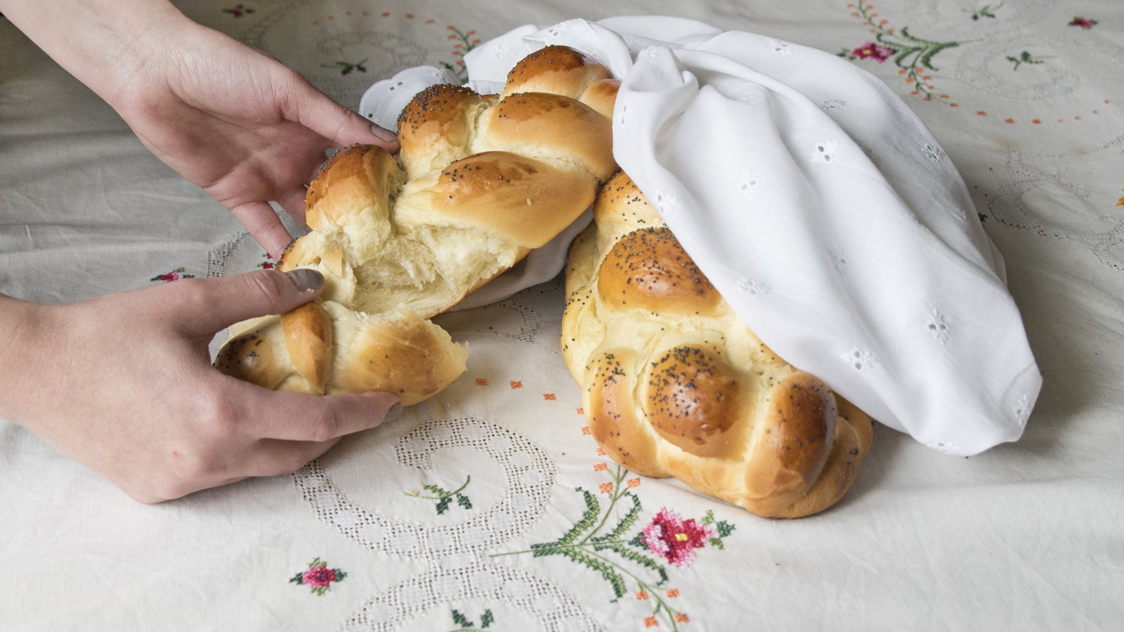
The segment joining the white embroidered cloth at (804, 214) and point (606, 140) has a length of 0.129 m.
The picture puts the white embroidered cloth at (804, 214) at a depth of 0.588 m.
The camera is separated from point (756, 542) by 0.575 m.
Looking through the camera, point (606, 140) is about 0.664 m away.
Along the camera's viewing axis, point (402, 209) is 0.642 m out.
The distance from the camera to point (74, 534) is 0.580 m.
